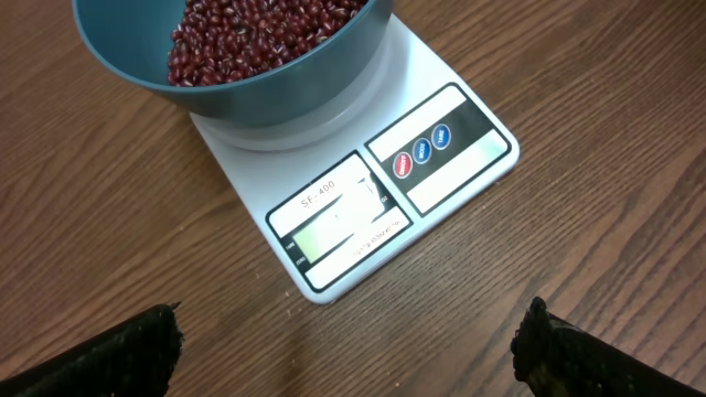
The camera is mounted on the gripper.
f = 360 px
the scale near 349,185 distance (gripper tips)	122 mm
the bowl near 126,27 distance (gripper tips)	210 mm
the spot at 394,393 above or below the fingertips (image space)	below
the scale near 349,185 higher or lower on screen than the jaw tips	higher
